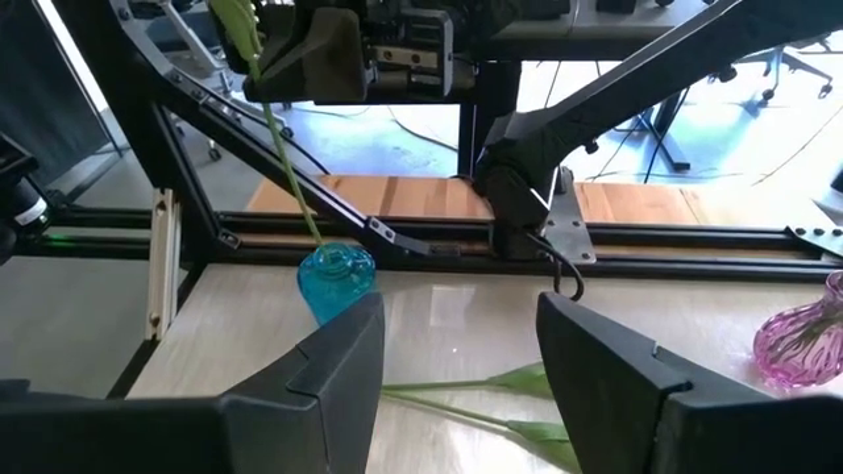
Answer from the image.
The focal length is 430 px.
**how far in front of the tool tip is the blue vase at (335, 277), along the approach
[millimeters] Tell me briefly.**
Something like 241 mm.

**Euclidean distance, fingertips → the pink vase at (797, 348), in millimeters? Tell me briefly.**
Close to 392 mm.

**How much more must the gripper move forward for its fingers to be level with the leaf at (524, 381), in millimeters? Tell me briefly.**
The leaf at (524, 381) is 210 mm ahead.

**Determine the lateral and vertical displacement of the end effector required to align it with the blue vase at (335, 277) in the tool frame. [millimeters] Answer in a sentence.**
It's 94 mm left and 109 mm down in the gripper's frame.

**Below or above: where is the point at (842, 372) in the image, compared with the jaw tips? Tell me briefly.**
The point at (842, 372) appears below the jaw tips in the image.

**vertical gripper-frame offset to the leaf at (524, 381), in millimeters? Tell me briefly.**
Shift 195 mm down to line up.

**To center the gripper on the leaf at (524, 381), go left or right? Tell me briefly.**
For the leaf at (524, 381), it's right.

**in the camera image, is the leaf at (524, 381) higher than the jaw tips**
No.

